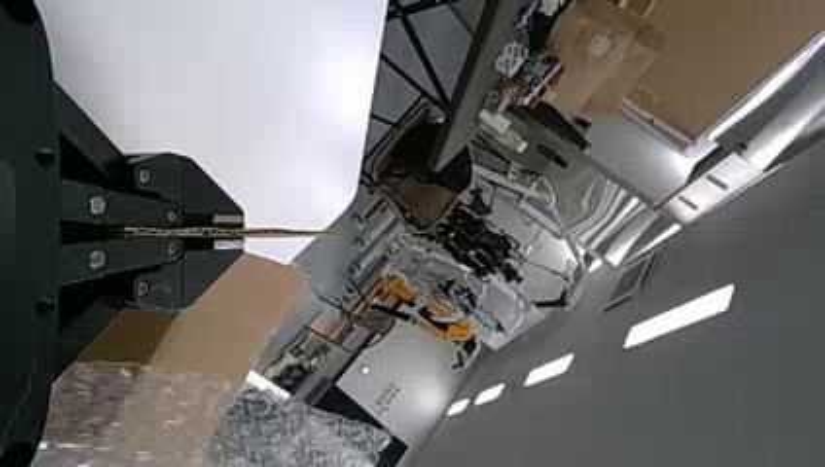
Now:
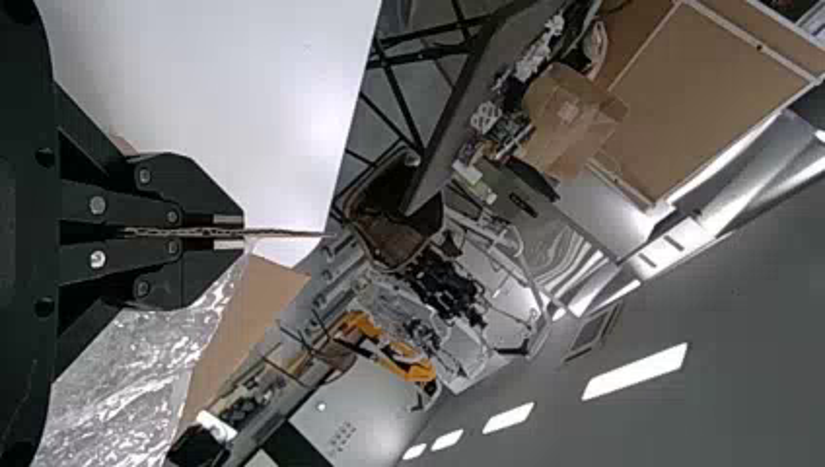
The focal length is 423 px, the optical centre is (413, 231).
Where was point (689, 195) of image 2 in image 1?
[734, 129]
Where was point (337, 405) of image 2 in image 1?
[380, 368]
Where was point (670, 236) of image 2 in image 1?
[712, 175]
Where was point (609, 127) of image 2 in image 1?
[646, 58]
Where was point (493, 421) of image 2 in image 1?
[533, 374]
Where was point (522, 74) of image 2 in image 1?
[548, 8]
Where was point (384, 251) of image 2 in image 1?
[414, 213]
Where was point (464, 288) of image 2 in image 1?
[497, 245]
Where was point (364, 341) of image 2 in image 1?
[401, 305]
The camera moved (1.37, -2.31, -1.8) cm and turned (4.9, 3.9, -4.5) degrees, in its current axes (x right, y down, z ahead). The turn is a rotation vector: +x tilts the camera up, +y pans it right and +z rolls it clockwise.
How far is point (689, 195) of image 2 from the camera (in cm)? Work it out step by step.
Match in image 1: (734, 129)
Lens distortion: small
Without the rotation = (734, 129) rotated by (-4.9, -3.9, 4.5) degrees = (692, 193)
Disparity in x = 692 − 689 = 3 px, too small to triangulate
Estimated depth ≈ 376.4 cm
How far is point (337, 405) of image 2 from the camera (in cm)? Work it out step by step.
Match in image 1: (380, 368)
Lens distortion: small
Without the rotation = (380, 368) rotated by (-4.9, -3.9, 4.5) degrees = (337, 406)
Disparity in y = 406 − 405 = 1 px, too small to triangulate
Estimated depth ≈ 957.0 cm
